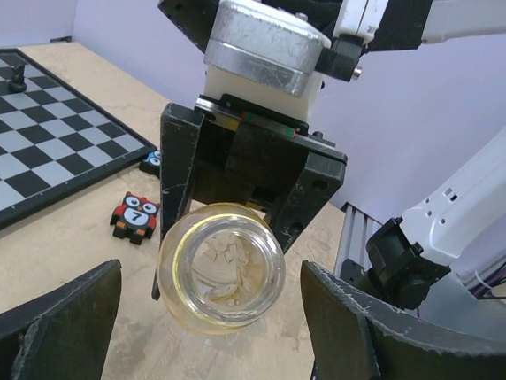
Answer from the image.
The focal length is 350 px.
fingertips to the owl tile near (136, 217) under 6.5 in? No
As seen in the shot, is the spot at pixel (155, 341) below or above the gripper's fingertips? Below
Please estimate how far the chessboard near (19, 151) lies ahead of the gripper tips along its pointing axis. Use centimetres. 26.2 cm
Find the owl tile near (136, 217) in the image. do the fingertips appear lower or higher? Lower
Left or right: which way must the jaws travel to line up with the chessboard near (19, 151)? Left
